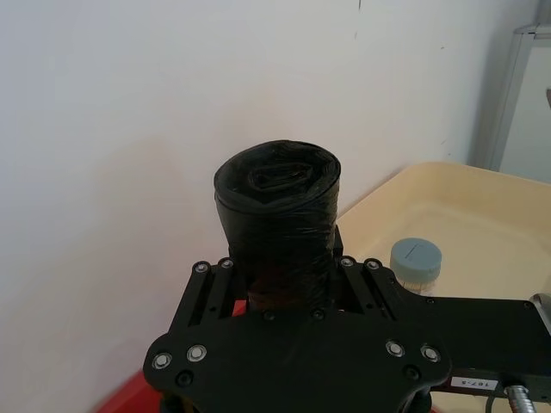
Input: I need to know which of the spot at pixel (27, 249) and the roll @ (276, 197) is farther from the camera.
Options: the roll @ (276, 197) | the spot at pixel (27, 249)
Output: the spot at pixel (27, 249)
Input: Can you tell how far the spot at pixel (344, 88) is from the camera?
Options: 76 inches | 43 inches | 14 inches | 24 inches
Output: 14 inches
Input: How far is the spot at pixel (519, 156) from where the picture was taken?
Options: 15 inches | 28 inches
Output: 28 inches
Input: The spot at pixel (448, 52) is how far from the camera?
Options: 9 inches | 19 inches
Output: 19 inches
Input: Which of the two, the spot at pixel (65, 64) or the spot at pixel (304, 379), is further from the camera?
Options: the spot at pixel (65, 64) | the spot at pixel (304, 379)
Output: the spot at pixel (65, 64)
